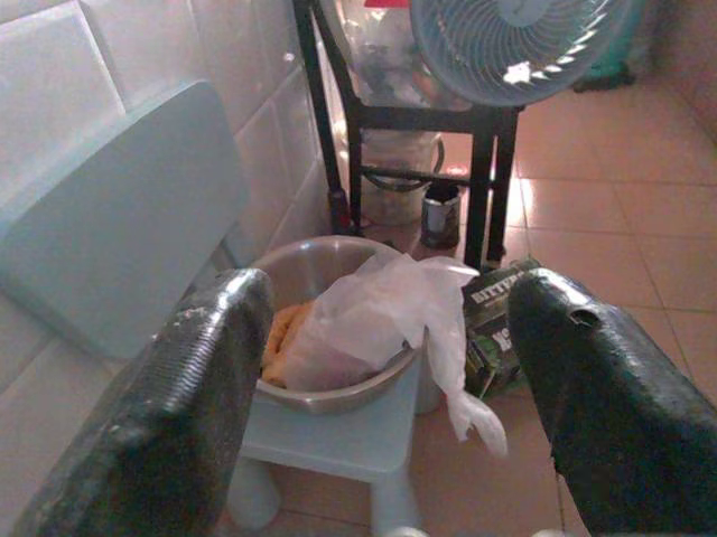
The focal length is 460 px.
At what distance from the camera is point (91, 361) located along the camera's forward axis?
48.2 centimetres

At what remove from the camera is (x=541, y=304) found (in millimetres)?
87

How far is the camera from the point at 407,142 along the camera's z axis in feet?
3.451

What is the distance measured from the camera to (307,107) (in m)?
0.940

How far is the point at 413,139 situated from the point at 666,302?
652 millimetres

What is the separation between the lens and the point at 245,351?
3.26 inches

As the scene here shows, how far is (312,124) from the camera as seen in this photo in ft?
3.184

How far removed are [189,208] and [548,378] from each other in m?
0.543

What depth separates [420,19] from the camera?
535 millimetres

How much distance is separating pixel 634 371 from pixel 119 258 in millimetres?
489

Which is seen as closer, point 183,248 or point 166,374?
point 166,374

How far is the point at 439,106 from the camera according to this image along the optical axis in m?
0.896

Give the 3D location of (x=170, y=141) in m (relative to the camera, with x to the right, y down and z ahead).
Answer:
(-0.217, -0.145, 0.522)

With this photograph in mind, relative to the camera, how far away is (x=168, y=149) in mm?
520

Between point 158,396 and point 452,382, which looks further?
point 452,382

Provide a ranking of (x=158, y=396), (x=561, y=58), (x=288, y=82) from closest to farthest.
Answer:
1. (x=158, y=396)
2. (x=561, y=58)
3. (x=288, y=82)

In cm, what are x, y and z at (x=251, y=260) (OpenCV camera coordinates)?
(-18.0, -1.4, 75.2)

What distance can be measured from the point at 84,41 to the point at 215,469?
51.8 cm

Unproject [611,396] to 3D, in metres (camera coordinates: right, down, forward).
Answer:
(0.036, 0.018, 0.065)

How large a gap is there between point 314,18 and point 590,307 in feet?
3.187

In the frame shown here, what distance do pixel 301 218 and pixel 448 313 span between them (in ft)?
1.641

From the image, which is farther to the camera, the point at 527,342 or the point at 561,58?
the point at 561,58

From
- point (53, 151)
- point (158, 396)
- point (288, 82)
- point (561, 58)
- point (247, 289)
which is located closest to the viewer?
point (158, 396)
